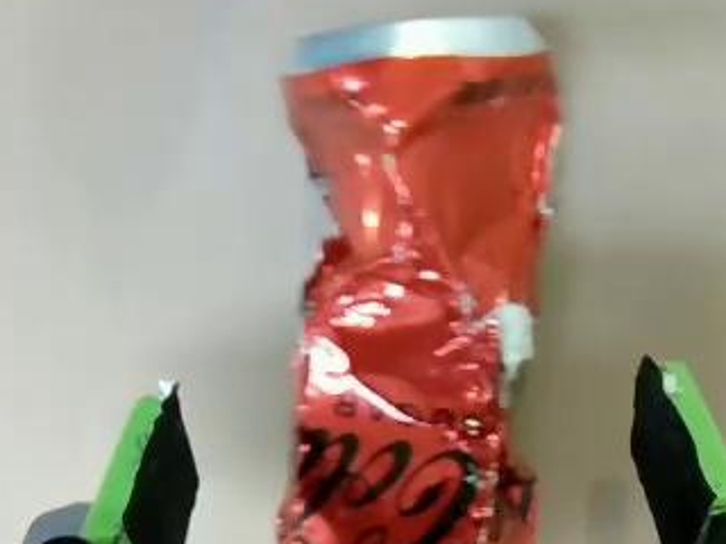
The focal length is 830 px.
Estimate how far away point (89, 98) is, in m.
0.202
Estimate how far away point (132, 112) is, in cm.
20.0
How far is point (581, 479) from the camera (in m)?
0.183
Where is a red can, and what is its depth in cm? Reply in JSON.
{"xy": [425, 121], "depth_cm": 13.5}
